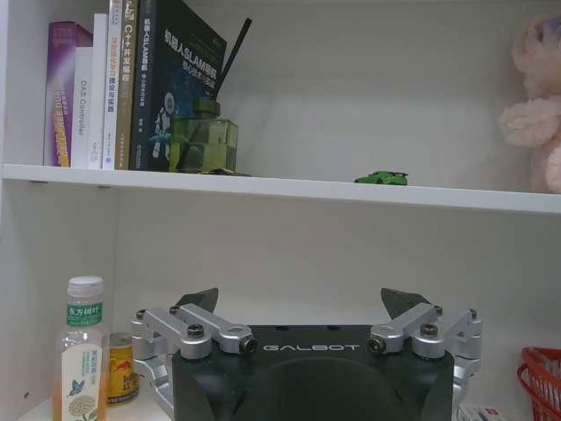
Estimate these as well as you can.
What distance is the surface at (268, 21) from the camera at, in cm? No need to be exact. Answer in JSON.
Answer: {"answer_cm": 61}
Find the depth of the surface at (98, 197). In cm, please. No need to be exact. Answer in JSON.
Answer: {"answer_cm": 60}
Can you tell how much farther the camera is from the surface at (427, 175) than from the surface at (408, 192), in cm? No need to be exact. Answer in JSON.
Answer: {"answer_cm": 22}
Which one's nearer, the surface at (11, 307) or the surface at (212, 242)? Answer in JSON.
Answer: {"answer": "surface at (11, 307)"}
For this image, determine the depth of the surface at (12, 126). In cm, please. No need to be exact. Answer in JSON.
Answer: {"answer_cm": 44}
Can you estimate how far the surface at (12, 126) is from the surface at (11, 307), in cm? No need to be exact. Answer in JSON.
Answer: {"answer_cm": 23}
